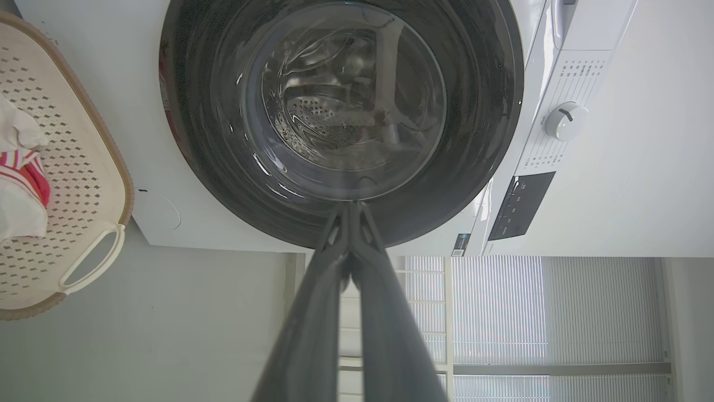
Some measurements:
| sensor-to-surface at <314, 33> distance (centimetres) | 39.1 |
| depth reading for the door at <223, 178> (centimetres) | 45.2 |
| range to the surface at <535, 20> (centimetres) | 33.4 |
